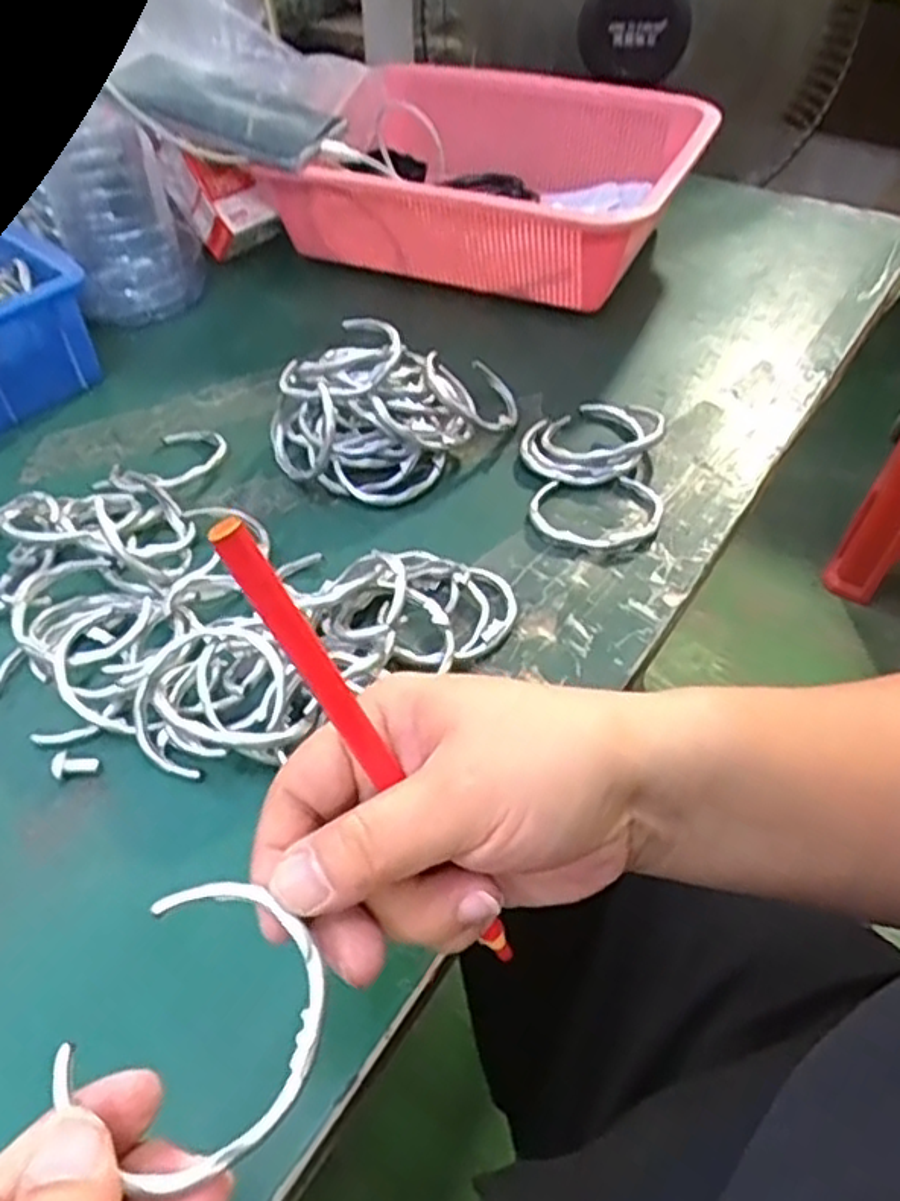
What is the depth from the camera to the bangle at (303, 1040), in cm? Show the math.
Edges: (305, 924), (126, 1195)
True size across the view ≈ 7.7 cm
Apparent size = √((305 − 126)² + (1195 − 924)²) = 325 px
Focal length ≈ 870 px
Distance = focal length × true size / apparent size = 870 × 7.7 / 325 = 20.6 cm
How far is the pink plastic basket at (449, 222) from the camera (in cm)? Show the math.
Edges: (252, 166), (655, 231)
True size across the view ≈ 29.5 cm
Apparent size = √((655 − 252)² + (231 − 166)²) = 408 px
Distance = focal length × true size / apparent size = 870 × 29.5 / 408 = 62.9 cm
